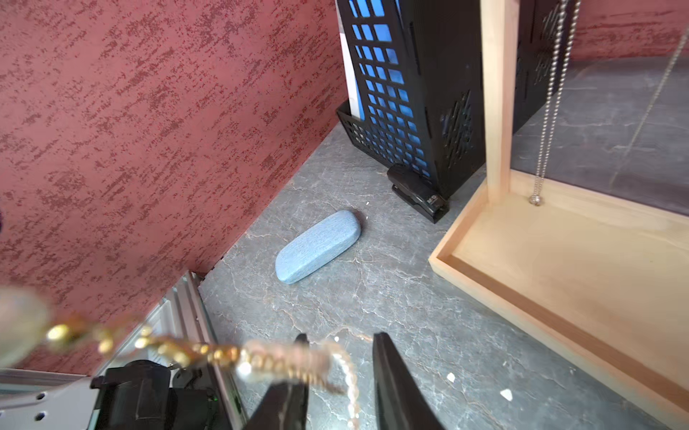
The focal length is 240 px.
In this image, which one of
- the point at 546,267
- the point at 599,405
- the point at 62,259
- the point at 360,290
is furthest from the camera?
the point at 62,259

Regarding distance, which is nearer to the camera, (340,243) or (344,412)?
(344,412)

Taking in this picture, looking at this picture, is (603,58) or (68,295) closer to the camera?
(603,58)

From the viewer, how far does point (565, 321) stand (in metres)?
0.235

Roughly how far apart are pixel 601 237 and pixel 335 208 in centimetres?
35.6

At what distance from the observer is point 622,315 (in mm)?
220

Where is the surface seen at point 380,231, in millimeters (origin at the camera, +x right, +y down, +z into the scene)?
(65, 32, 389)

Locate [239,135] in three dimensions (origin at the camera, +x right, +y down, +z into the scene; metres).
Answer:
(-0.226, -0.156, 0.543)

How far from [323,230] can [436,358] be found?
8.74 inches

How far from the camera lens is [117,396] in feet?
0.842

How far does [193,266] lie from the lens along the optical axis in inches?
22.97

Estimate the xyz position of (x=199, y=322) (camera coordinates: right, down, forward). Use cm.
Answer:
(-27.2, 20.2, 46.7)

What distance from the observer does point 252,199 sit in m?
0.617

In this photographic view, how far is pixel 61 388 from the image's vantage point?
23.4cm

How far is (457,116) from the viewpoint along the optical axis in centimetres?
28.1

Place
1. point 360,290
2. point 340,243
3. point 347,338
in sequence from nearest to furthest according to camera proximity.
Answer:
point 347,338 < point 360,290 < point 340,243

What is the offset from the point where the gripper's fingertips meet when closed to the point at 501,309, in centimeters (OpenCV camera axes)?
(16.3, 4.3, 15.0)

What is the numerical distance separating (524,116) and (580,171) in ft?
0.355

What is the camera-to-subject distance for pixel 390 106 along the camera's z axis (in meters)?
0.300

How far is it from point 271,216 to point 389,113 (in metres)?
0.343

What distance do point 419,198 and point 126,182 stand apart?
0.522 m

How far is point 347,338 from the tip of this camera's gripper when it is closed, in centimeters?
25.4

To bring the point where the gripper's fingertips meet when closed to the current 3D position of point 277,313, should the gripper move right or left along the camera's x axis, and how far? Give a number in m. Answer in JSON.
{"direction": "left", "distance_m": 0.104}

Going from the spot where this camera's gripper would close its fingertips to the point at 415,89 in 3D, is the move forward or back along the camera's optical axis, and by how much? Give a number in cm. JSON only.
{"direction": "forward", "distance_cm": 14.0}

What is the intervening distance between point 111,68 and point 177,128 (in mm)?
115

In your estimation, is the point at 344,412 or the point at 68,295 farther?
the point at 68,295

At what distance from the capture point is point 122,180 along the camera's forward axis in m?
0.444
